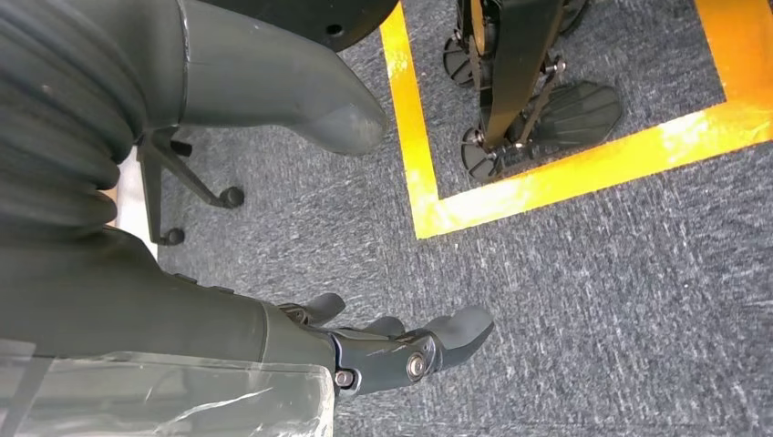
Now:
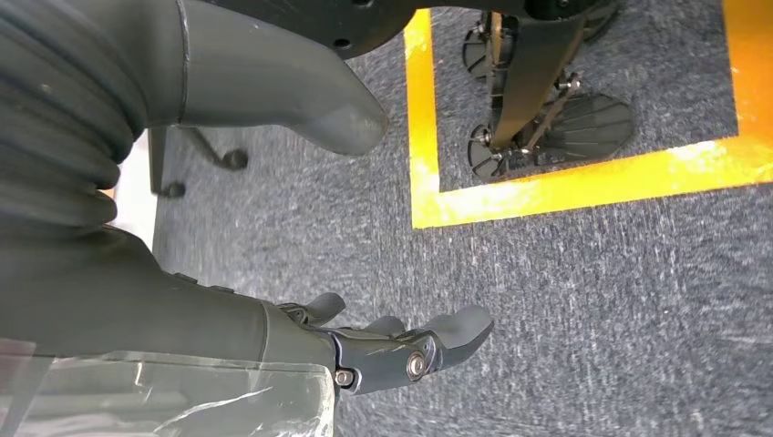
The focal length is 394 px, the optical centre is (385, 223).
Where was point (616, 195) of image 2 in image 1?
[616, 176]
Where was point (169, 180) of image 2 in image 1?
[167, 227]
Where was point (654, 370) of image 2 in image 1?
[684, 348]
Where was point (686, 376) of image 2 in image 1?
[719, 349]
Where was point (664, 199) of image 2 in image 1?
[665, 174]
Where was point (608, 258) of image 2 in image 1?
[618, 240]
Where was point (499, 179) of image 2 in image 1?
[497, 178]
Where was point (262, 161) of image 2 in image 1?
[259, 195]
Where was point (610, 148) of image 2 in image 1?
[602, 132]
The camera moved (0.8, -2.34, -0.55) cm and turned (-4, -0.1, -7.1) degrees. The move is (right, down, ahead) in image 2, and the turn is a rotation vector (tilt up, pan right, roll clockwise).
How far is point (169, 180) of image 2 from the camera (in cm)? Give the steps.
Same point in image 1: (167, 227)
Lens distortion: small
Without the rotation = (167, 227) rotated by (4, 0.1, 7.1) degrees = (170, 172)
Disparity in y = 172 - 180 = -8 px, too small to triangulate
Depth by eye ≈ 141.4 cm
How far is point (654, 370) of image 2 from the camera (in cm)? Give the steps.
Same point in image 1: (684, 348)
Lens distortion: small
Without the rotation = (684, 348) rotated by (4, 0.1, 7.1) degrees = (663, 353)
Disparity in y = 353 - 370 = -17 px
Pixels from centre = 353 - 223 = 130 px
Depth = (focal length · move down - pixels from centre · move ahead) / disparity = (394 · (-2.34) - 130 · (-0.55)) / (-17) = (-921.96 - (-71.5)) / (-17) = -850.46 / (-17) = 50.0 cm
